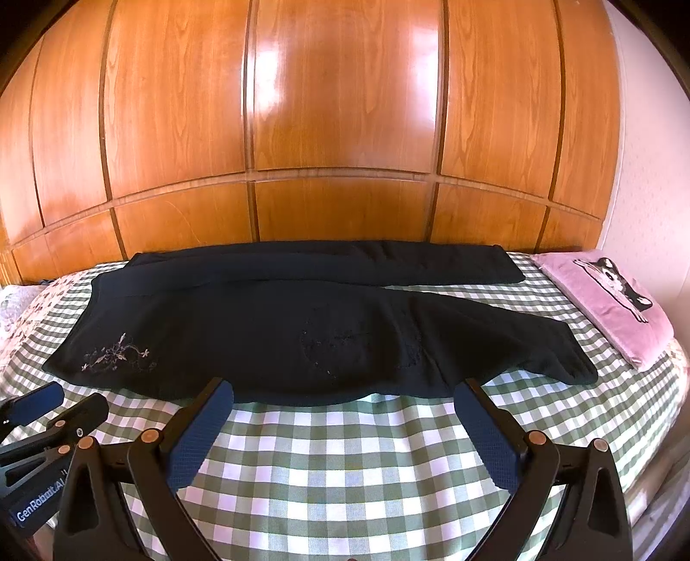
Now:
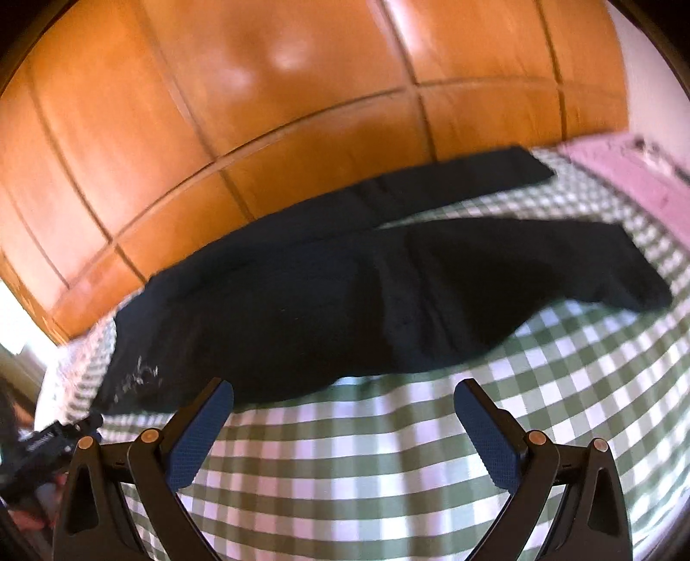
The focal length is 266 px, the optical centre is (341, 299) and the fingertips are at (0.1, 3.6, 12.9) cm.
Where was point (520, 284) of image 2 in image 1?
[491, 352]
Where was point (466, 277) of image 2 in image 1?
[454, 340]
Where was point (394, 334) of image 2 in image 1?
[405, 370]
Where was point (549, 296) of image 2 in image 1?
[508, 363]
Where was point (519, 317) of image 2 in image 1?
[490, 373]
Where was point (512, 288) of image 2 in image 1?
[486, 353]
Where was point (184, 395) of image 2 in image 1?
[180, 384]
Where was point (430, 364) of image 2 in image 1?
[429, 394]
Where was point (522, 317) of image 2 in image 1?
[492, 373]
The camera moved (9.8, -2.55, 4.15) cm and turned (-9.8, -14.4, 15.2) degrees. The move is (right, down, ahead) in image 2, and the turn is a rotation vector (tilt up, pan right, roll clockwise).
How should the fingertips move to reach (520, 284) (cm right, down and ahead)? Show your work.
Same point in image 1: (491, 352)
Lens distortion: too large to triangulate
Depth ≈ 17.4 cm
Right of the camera ≈ 14.1 cm
Down from the camera ≈ -1.1 cm
Offset = (right, down, depth) − fingertips = (14.1, -1.1, 17.4) − (0.1, 3.6, 12.9) = (14.0, -4.7, 4.5) cm
Between the fingers? no
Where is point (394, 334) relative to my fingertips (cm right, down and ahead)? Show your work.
Same point in image 1: (405, 370)
Lens distortion: small
Without the rotation = (405, 370) rotated by (9.8, 14.4, -15.2) degrees = (491, 298)
Shift in x = 491 − 394 = 97 px
Pixels from centre = 491 − 341 = 150 px
Depth = (focal length × move right − pixels from centre × move ahead) / shift = (266 × 9.8 − 150 × 4.15) / 97 = (2606.8 − 622.5) / 97 = 1984.3 / 97 = 20.5 cm
Right of the camera ≈ 4.2 cm
Down from the camera ≈ 2.8 cm
Offset = (right, down, depth) − fingertips = (4.2, 2.8, 20.5) − (0.1, 3.6, 12.9) = (4.1, -0.8, 7.6) cm
Between the fingers? no
